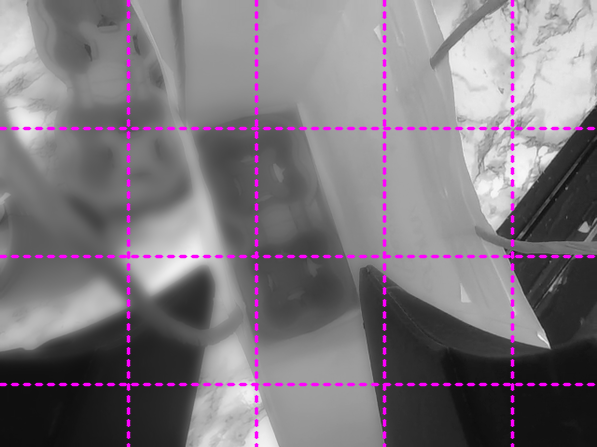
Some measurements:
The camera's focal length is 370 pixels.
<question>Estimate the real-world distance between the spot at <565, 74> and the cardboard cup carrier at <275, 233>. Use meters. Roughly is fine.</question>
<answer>0.44 m.</answer>
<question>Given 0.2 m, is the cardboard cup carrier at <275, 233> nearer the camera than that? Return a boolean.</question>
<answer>False</answer>
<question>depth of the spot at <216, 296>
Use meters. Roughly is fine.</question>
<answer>0.38 m.</answer>
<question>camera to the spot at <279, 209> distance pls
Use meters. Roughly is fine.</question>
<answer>0.35 m.</answer>
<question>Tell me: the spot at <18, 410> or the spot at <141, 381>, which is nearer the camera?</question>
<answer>The spot at <18, 410>.</answer>
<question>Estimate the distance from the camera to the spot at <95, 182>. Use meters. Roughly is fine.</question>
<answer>0.32 m.</answer>
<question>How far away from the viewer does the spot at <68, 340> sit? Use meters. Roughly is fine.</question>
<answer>0.08 m.</answer>
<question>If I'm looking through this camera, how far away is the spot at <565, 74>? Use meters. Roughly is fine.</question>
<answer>0.47 m.</answer>
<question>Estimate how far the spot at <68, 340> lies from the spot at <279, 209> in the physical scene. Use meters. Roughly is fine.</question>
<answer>0.28 m.</answer>
